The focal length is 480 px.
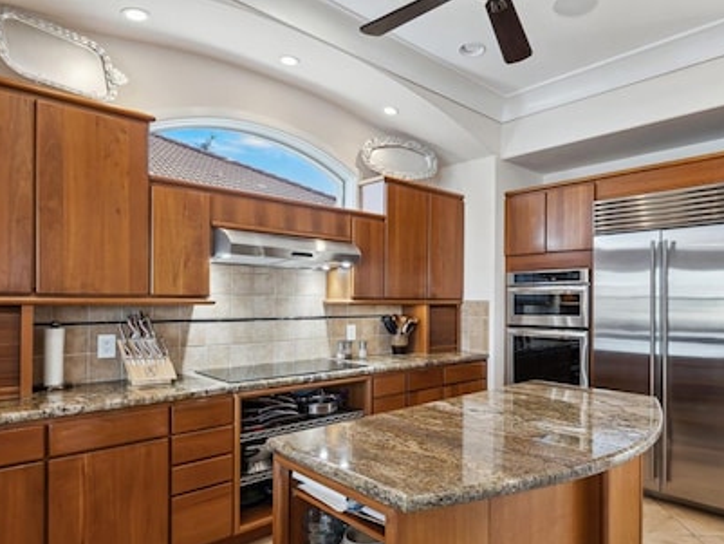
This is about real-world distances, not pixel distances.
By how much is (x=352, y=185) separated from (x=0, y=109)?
2.22 metres

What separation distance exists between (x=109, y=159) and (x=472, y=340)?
2.93 metres

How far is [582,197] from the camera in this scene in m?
3.47

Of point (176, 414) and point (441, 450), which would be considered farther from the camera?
point (176, 414)

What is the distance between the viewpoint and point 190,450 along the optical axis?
8.23 ft

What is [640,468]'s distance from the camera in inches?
78.1

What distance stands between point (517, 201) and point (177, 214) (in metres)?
2.63

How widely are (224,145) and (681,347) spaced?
3.32 meters

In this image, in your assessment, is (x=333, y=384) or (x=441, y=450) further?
(x=333, y=384)

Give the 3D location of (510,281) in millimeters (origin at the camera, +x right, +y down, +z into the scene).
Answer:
(1317, 81, 4025)

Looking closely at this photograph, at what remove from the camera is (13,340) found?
258 centimetres

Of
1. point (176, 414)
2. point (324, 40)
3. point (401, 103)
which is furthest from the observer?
point (401, 103)

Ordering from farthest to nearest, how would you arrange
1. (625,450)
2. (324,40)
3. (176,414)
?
(324,40), (176,414), (625,450)

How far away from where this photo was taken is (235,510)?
2629mm

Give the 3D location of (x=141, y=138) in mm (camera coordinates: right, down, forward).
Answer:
(-1092, -677, 2730)

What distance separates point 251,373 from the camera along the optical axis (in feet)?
9.96

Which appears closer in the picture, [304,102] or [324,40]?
[324,40]

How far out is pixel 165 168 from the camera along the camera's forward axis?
321cm

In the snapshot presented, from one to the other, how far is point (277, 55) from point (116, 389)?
2.15 meters

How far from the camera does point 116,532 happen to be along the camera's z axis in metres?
2.28

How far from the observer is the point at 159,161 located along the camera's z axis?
319 centimetres

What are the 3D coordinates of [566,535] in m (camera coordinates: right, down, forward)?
(0.82, 1.06, 1.76)

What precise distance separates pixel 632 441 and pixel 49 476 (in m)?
2.28
